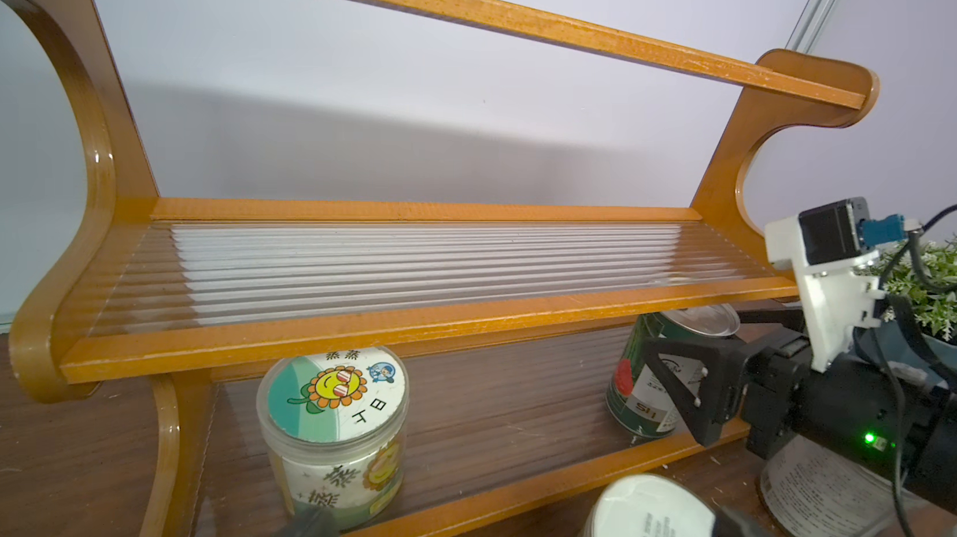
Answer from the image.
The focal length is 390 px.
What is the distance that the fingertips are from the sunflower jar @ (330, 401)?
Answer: approx 16.9 centimeters
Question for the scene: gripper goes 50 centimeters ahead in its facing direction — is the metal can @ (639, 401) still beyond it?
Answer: no
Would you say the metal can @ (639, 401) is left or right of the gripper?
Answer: Right, that's it.
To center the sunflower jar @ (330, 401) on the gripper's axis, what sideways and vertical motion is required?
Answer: It's 10.8 centimeters to the left and 6.5 centimeters down.
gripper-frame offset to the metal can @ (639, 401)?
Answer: Measured from the fingertips in the gripper's own frame, the metal can @ (639, 401) lies 10.7 centimeters to the right, 14.5 centimeters down and 20.4 centimeters forward.
